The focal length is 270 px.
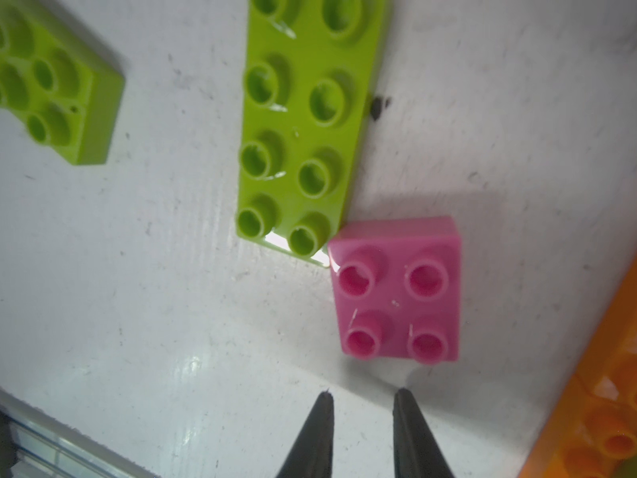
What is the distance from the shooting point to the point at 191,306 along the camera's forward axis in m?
0.11

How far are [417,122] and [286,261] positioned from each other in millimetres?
56

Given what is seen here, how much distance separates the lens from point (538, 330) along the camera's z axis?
74mm

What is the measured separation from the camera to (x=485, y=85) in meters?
0.06

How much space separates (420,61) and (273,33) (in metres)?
0.04

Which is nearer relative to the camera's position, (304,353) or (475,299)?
(475,299)

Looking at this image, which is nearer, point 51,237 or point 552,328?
point 552,328

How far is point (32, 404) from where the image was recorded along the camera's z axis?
6.84 inches

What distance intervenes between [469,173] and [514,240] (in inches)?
0.84

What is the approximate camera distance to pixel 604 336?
0.07m

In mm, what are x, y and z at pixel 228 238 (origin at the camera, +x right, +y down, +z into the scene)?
(-31, 0, 96)

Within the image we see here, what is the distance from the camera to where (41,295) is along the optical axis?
136 millimetres

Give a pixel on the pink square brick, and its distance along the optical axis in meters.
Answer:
[397, 290], 0.070 meters

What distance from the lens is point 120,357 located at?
0.438 ft

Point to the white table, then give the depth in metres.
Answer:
(113, 290), 0.120 metres

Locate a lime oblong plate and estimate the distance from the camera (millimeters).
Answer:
(303,124), 71 millimeters

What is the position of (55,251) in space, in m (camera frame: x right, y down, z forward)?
(-0.114, 0.005, 0.123)

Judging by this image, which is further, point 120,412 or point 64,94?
point 120,412

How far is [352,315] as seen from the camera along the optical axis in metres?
0.07
